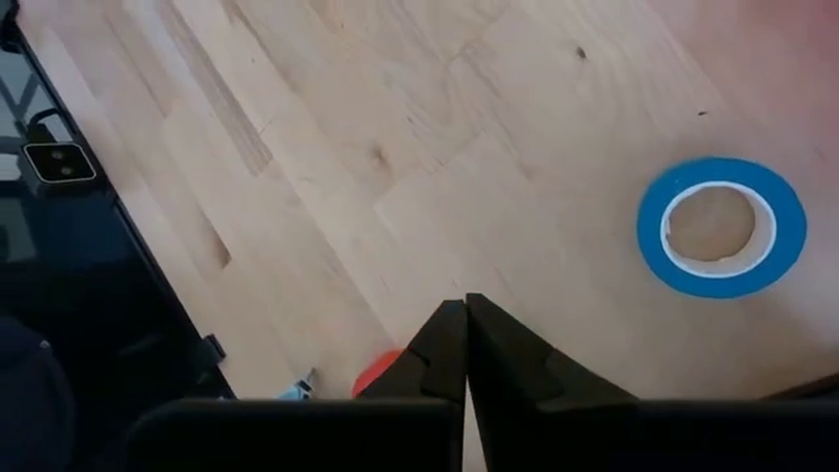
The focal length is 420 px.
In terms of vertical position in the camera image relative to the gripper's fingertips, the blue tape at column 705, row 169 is further up.
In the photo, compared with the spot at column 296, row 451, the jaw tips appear higher.
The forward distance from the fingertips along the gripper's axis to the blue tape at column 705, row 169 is 84 mm.
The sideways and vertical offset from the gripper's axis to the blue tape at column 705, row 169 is 113 mm to the right and 20 mm up.
